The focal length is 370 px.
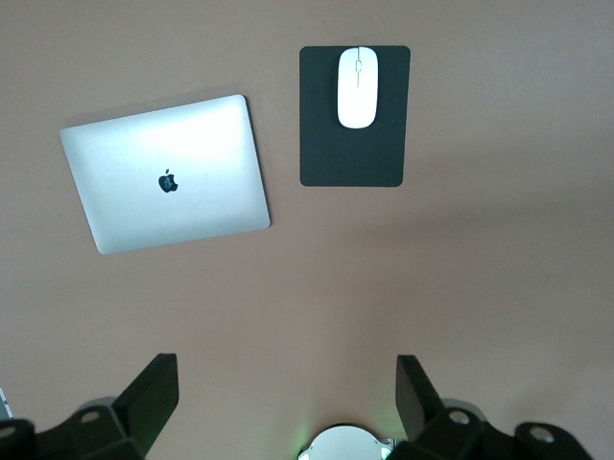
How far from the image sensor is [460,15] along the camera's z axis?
53.5 cm

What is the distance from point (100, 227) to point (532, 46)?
2.431 ft

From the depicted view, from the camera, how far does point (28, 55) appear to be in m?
0.57

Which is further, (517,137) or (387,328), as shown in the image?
(387,328)

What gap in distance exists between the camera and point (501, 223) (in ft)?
2.00

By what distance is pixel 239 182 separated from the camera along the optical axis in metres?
0.60

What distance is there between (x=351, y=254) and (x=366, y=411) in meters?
0.32

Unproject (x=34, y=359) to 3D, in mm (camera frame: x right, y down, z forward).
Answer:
(-529, 241, 706)

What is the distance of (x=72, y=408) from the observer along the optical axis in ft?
2.40

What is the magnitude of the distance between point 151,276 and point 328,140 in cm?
38.8

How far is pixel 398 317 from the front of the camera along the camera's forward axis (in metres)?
0.66

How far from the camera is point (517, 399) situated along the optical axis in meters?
0.69

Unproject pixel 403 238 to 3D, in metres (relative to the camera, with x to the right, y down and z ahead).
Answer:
(0.156, 0.007, 0.622)

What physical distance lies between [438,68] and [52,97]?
602 mm

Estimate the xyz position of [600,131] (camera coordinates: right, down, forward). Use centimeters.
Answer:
(44.7, -15.8, 56.9)

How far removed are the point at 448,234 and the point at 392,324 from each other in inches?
7.35

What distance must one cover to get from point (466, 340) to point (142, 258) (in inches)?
23.40

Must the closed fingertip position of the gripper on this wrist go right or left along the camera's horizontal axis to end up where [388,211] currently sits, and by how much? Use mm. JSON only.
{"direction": "right", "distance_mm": 138}

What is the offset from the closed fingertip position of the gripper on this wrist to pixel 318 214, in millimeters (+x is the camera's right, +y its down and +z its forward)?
(24, -95, 452)

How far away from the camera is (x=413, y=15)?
0.54 m

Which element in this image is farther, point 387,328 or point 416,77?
point 387,328

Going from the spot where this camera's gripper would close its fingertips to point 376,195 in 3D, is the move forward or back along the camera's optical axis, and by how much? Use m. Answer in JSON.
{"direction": "forward", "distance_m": 0.441}

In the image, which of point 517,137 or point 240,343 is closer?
point 517,137

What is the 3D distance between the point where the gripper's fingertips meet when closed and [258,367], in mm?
569

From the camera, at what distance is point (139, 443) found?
121mm
